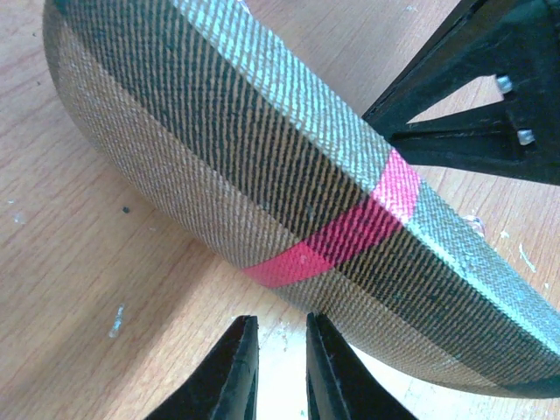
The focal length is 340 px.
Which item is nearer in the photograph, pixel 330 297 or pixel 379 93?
pixel 330 297

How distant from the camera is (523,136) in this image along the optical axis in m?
0.108

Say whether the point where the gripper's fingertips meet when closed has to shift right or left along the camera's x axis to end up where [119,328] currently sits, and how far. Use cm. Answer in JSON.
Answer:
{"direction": "left", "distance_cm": 5.3}

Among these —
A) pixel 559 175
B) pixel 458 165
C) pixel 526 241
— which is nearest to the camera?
pixel 559 175

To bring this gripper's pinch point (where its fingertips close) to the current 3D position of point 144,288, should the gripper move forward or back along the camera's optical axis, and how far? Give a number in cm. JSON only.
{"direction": "forward", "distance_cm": 2.2}

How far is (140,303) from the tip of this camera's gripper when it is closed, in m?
0.052

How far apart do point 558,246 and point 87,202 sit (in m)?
0.275

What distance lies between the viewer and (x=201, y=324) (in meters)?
0.123

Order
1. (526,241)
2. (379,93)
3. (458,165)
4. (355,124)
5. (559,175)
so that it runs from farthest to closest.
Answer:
(526,241)
(379,93)
(458,165)
(559,175)
(355,124)

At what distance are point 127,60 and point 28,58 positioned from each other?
0.281 feet

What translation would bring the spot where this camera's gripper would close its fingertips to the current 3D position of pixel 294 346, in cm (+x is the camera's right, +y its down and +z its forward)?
(0.6, 1.9, 4.2)

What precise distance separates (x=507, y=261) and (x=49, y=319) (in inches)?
9.00

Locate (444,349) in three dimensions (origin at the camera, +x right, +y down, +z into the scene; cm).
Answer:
(3.6, 3.0, 7.3)

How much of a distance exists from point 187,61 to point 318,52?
0.128 meters

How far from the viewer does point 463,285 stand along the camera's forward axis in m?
0.062

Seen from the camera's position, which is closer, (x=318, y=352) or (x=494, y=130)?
(x=318, y=352)

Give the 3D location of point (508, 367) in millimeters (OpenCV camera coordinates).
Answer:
(48, 33, 71)

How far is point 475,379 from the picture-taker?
0.251ft

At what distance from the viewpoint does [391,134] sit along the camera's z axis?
14.0 centimetres

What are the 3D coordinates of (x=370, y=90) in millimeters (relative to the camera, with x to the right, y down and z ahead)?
(48, -62, 175)

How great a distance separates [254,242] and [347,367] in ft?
0.102

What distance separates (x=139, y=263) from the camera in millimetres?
118

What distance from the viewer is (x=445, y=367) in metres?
0.077

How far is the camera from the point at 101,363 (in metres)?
0.109

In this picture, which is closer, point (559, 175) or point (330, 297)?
point (330, 297)

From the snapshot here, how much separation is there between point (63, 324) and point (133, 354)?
24 millimetres

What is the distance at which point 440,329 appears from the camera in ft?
0.226
